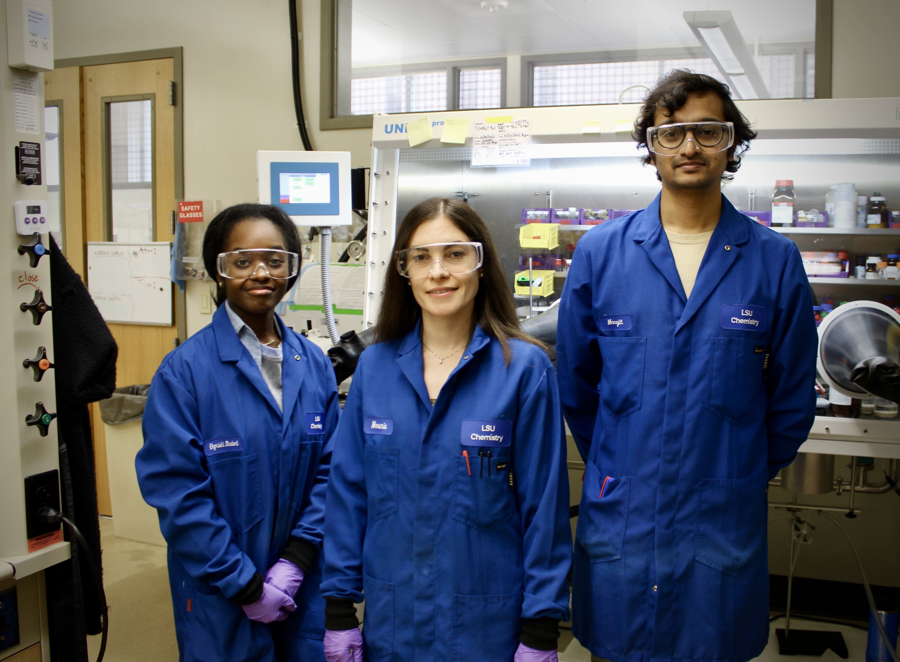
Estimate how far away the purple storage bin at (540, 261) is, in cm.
279.3
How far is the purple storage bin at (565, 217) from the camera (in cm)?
278.9
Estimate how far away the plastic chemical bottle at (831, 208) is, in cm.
263.1
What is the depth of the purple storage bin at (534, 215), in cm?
282.0
